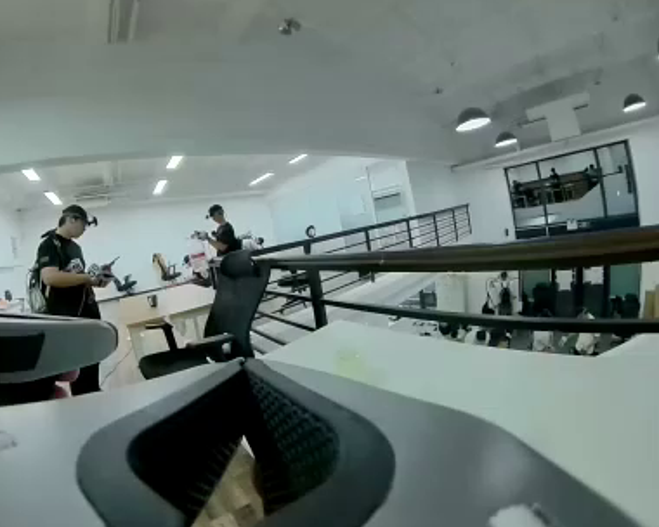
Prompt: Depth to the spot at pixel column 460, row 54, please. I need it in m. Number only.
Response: 3.266

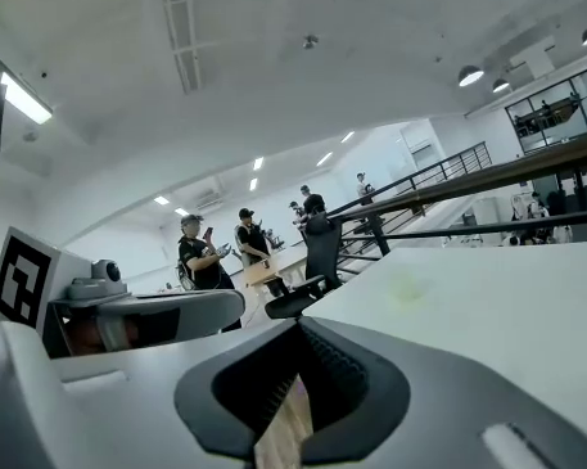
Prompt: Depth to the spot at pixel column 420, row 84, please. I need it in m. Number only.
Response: 3.214

